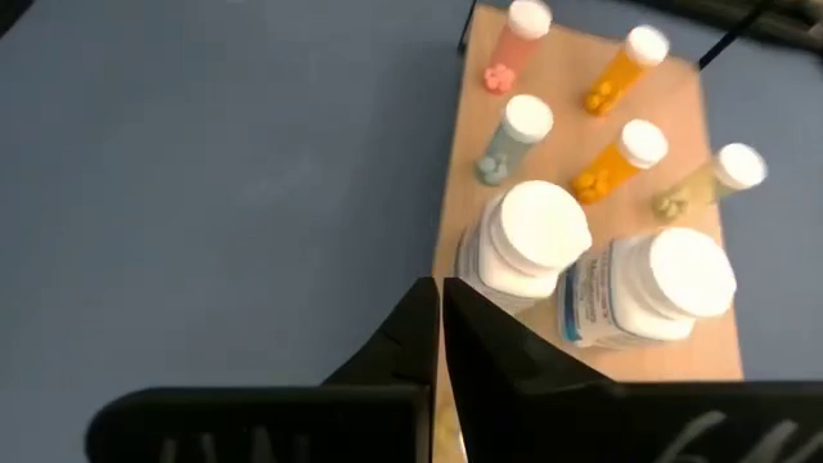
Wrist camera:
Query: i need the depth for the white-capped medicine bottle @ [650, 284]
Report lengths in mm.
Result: ~173 mm
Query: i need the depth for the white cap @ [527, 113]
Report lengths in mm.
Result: ~217 mm
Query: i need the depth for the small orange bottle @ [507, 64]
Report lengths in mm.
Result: ~281 mm
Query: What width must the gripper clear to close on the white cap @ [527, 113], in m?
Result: ~0.025 m
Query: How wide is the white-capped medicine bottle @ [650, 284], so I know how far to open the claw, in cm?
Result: ~4.8 cm
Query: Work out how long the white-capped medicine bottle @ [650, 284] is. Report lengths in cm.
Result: ~8.5 cm
